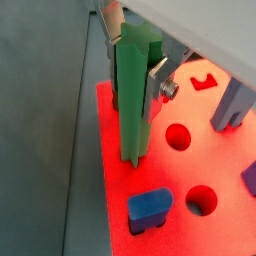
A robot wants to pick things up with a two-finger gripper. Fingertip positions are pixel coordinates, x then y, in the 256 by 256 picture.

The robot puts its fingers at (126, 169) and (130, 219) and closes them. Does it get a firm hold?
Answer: No

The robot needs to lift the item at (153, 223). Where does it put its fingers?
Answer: [[142, 190], [153, 242]]

